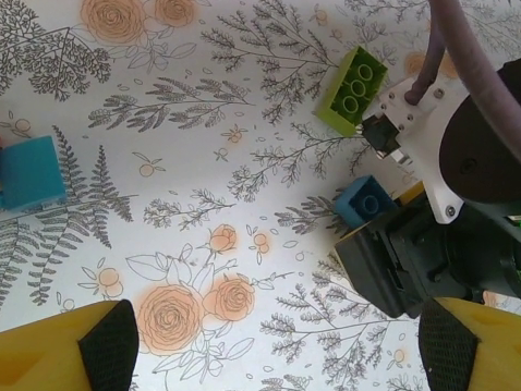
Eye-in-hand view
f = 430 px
[request] With the long lime green brick @ x=354, y=87 as the fixed target, is the blue brick @ x=24, y=168 moved down or up in the image?
[reply] Up
[request] Tell me: left or right, which way does the blue brick @ x=24, y=168 have to move in this photo to be in line with the gripper?
[reply] Right
[request] The long lime green brick @ x=354, y=87 is fixed. To meet it, should the blue brick @ x=24, y=168 go farther from the camera or closer to the camera? Reply with one of those two words.
[reply] Farther
